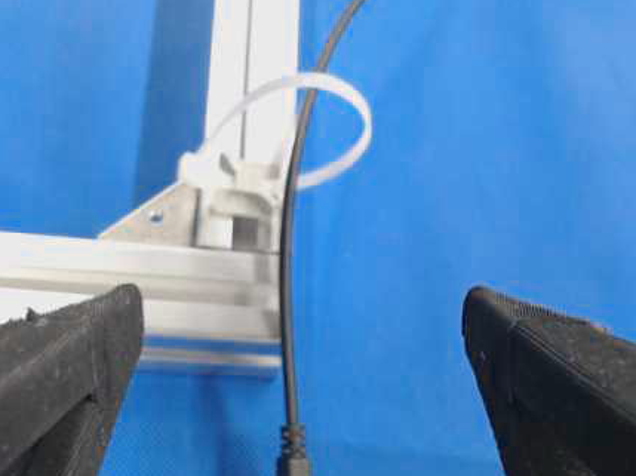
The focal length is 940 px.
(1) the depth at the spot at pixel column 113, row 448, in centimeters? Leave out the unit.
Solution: 27.2
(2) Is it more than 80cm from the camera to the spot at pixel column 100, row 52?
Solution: No.
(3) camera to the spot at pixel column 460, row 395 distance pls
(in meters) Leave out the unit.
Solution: 0.300
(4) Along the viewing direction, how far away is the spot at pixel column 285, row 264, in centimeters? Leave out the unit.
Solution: 27.6
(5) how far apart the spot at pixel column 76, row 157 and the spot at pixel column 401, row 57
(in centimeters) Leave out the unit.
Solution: 13.2
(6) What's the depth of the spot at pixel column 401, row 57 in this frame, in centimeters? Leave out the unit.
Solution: 37.0
